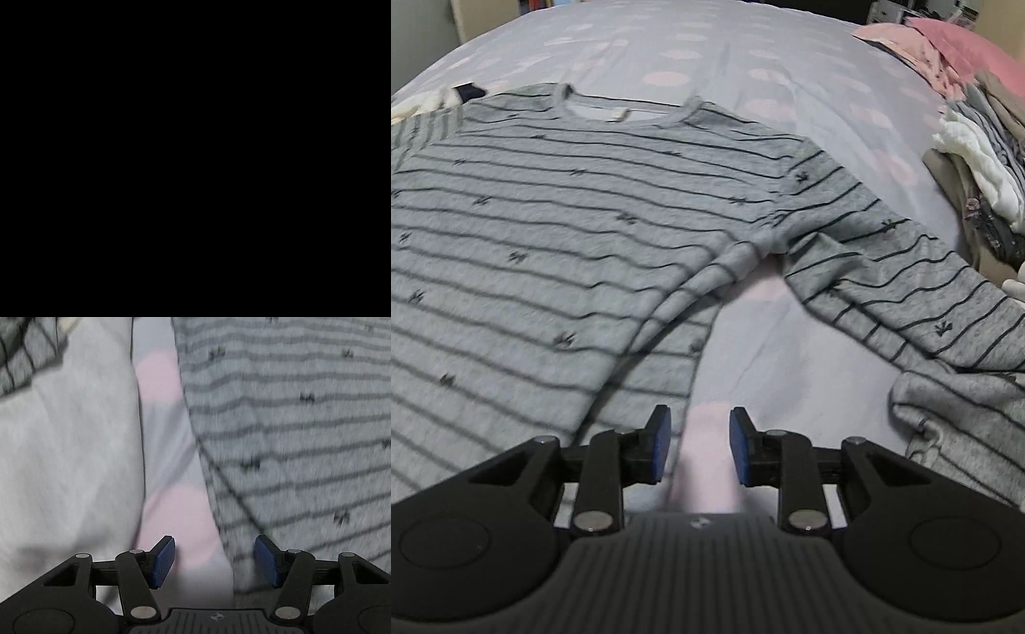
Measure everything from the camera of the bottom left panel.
Which is the more faraway one, the shirt at pixel (330, 421) or the white garment at pixel (44, 460)? shirt
Which is the more faraway one, the point at (125, 339) or the point at (239, 604)? point at (125, 339)
Which is the more faraway one, the point at (286, 612) or the point at (163, 422)? point at (163, 422)
